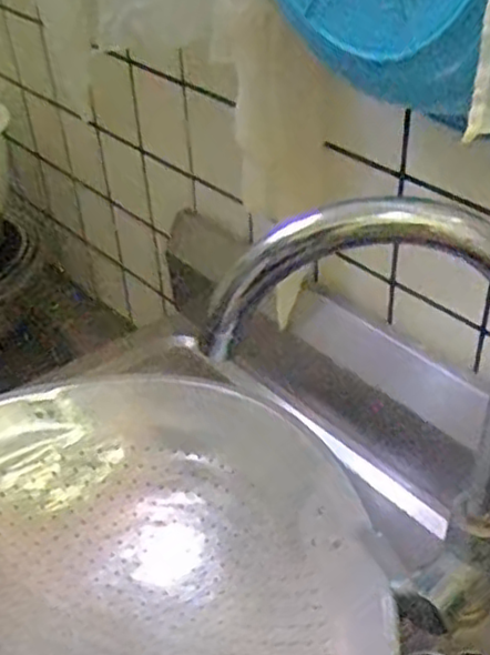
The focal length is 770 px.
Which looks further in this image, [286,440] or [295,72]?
[286,440]

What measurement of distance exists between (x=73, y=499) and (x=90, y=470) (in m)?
0.033

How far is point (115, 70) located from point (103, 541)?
0.505 meters

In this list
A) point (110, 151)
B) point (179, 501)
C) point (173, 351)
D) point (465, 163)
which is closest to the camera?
point (465, 163)

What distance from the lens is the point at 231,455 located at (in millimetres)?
776

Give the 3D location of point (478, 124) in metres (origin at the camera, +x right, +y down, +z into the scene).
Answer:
(0.116, -0.099, 0.384)

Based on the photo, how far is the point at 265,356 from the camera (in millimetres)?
769

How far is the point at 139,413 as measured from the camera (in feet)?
2.639

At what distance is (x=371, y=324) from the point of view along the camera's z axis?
724mm

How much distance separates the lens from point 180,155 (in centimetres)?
93.1

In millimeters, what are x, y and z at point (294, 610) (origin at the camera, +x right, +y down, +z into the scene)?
(41, 239, 629)

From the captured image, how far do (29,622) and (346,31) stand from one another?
57.1cm

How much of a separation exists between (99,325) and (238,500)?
0.533 meters

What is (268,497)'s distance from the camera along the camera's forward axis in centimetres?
73.0

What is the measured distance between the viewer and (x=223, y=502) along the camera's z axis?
2.491ft

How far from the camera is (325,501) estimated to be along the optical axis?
2.195 ft

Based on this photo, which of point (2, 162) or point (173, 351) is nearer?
point (173, 351)

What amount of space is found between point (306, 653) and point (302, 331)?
0.303m

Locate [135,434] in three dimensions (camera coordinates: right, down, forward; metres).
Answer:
(-0.113, 0.112, 0.804)

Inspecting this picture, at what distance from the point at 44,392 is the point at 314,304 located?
11.68 inches

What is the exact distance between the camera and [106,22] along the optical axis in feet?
2.630

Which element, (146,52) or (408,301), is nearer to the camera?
(408,301)

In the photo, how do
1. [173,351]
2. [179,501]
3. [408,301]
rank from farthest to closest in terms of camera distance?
[173,351] > [179,501] > [408,301]
